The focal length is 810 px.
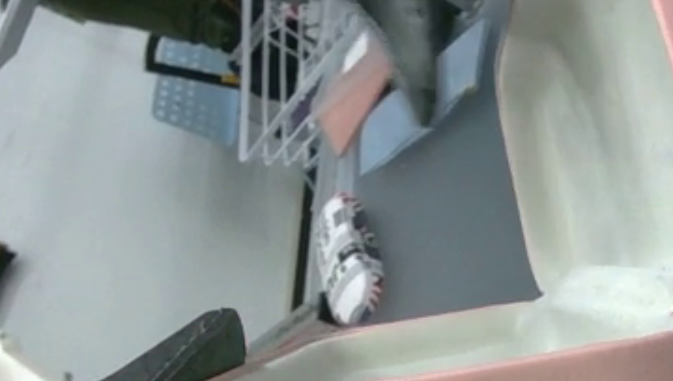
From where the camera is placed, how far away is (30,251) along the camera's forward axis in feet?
8.486

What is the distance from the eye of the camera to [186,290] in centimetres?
277.7

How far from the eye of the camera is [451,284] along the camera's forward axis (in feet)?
2.117

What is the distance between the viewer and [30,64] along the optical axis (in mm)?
2875

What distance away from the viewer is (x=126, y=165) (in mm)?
2875

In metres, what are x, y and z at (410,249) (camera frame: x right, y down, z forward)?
(0.068, 0.053, 0.721)

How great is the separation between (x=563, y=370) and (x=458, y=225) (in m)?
0.590

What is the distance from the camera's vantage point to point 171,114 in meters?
2.829

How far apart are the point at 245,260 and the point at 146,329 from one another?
0.452m

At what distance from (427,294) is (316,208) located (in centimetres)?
28.3

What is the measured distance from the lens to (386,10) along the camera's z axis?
6.82 inches

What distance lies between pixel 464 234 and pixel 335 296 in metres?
0.149

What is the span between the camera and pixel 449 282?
647 millimetres

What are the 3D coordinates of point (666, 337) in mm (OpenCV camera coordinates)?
(34, 15, 80)

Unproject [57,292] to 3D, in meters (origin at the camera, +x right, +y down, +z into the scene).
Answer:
(-0.833, 0.312, 2.566)

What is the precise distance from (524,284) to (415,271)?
0.493 ft

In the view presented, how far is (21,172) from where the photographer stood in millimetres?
2690
